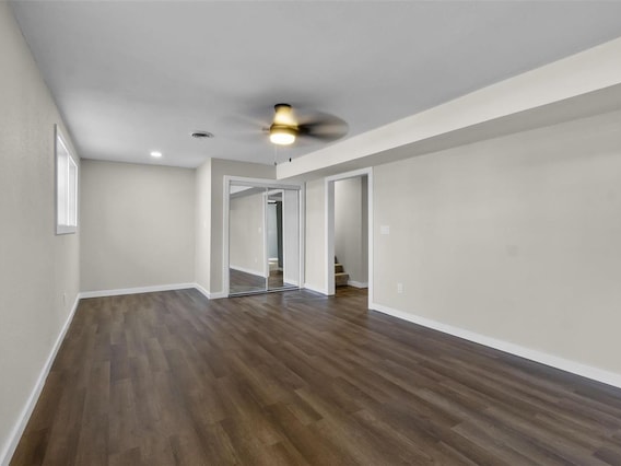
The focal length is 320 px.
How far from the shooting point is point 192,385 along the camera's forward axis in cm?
248

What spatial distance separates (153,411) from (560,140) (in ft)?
13.0

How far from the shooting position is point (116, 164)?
223 inches

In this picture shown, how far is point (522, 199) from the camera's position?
125 inches

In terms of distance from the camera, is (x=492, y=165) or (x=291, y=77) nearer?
(x=291, y=77)

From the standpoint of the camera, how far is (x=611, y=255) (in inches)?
104

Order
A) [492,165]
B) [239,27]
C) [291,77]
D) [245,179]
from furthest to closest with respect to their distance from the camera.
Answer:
[245,179] → [492,165] → [291,77] → [239,27]

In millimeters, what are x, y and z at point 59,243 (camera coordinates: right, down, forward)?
(-2591, 107, 3197)

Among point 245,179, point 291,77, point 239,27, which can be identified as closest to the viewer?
point 239,27

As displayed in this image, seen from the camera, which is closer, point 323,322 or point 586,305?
point 586,305

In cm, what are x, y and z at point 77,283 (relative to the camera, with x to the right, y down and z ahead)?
(-371, 81, 492)

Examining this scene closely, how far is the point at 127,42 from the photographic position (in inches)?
80.8

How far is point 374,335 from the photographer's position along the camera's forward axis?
3.71 meters

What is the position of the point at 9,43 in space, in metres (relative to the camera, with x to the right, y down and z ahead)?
(-1.69, -1.06, 1.73)

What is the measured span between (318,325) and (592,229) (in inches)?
114

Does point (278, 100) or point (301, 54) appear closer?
point (301, 54)

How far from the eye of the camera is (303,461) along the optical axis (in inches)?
66.3

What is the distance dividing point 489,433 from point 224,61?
9.94ft

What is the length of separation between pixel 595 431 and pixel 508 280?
4.92 feet

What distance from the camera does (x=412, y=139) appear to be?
3.50m

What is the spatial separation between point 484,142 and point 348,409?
3006mm

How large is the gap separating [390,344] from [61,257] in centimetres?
367

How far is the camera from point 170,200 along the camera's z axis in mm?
6177
